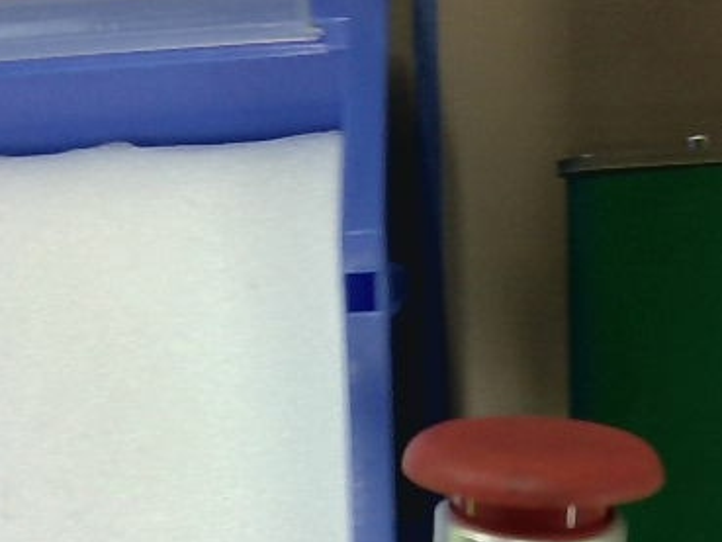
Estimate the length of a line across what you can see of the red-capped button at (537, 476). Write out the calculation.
Physical size ≈ 3.9 cm
Edges: (407, 476), (664, 476)
Size in the image = 664 - 407 = 257 px
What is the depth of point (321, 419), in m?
0.348
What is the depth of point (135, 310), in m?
0.341
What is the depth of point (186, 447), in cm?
34.8
